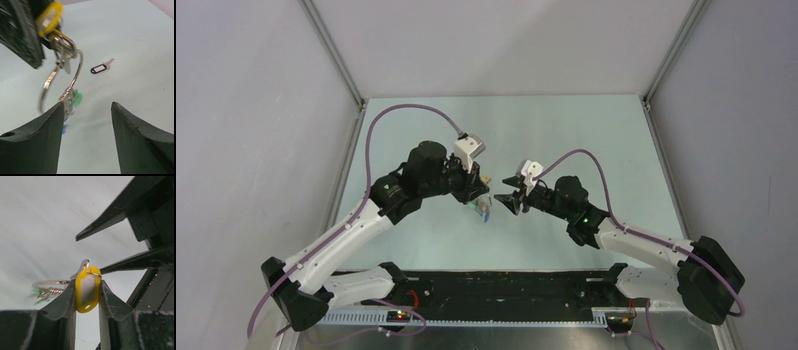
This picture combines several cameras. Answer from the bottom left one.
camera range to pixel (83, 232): 0.19 m
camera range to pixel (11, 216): 0.39 m
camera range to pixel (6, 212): 0.39 m
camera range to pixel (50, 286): 0.38 m
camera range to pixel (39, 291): 0.37 m
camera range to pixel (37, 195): 0.41 m
